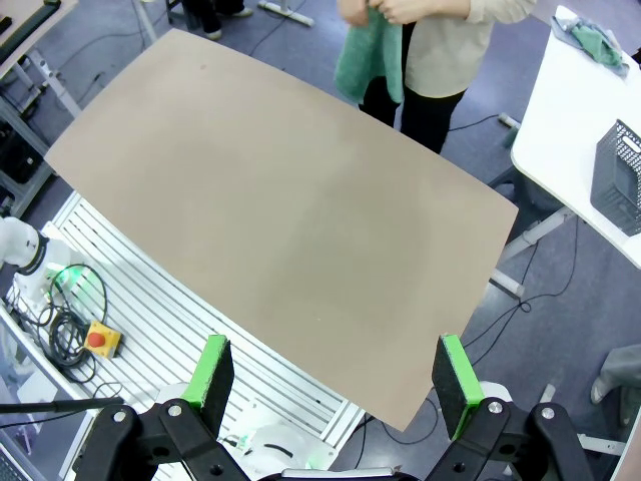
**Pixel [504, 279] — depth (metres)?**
About 1.657 metres.

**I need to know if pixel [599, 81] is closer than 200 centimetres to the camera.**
Yes.

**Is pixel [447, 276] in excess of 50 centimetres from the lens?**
Yes.

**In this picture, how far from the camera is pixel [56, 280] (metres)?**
About 0.813 metres.

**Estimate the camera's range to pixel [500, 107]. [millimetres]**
About 2040 millimetres.

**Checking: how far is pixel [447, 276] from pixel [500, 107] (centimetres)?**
About 183.6 centimetres.

